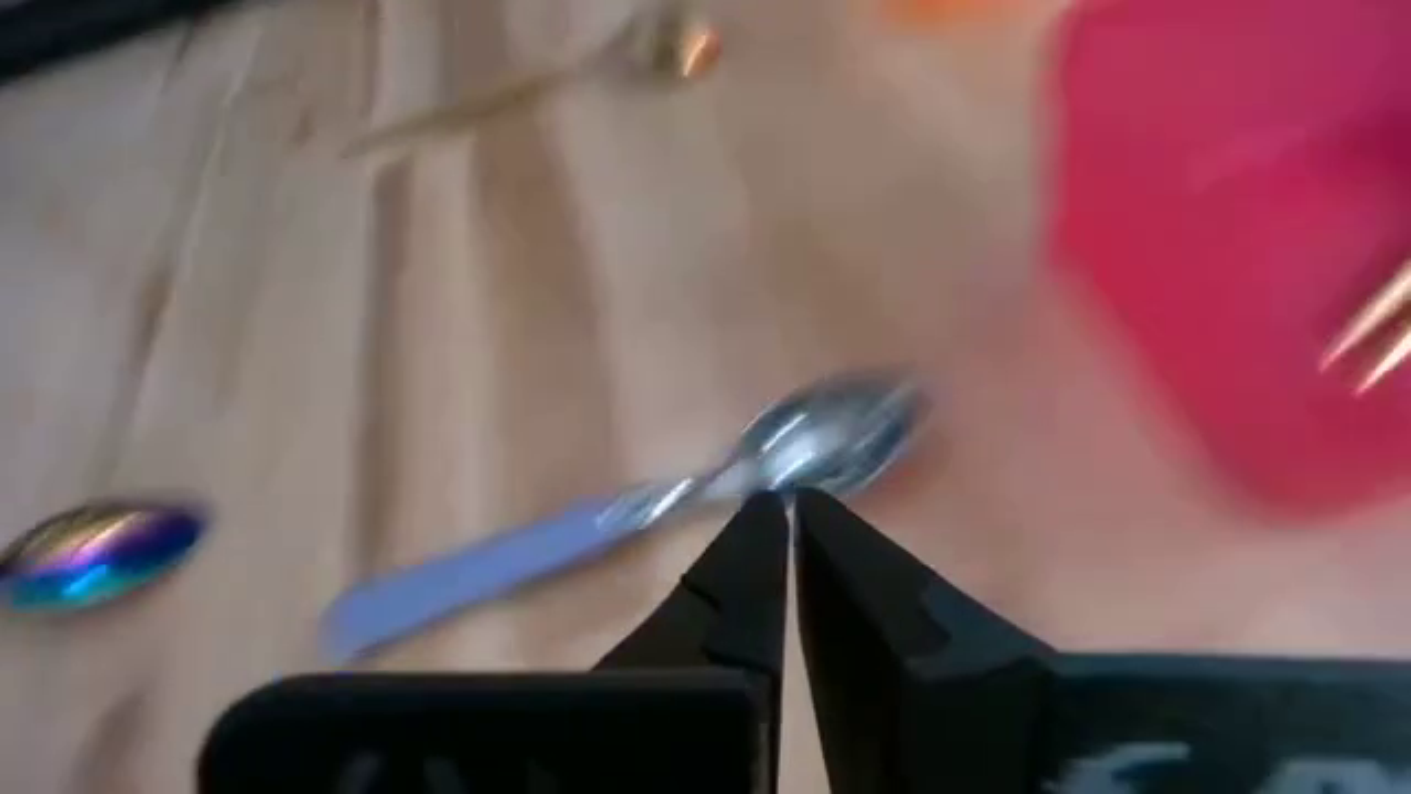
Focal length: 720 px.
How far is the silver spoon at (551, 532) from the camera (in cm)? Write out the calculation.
Real size ≈ 17.6 cm
Edge pixels: (332, 606), (924, 408)
Apparent size = √((924 - 332)² + (606 - 408)²) = 624 px
Depth = focal length × real size / apparent size = 720 × 17.6 / 624 = 20.3 cm
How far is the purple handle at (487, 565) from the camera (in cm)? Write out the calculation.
Real size ≈ 8.6 cm
Edge pixels: (324, 635), (606, 516)
Apparent size = √((606 - 324)² + (635 - 516)²) = 306 px
Depth = focal length × real size / apparent size = 720 × 8.6 / 306 = 20.2 cm
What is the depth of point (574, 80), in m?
0.324
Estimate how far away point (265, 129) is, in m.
0.356
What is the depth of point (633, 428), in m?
0.215
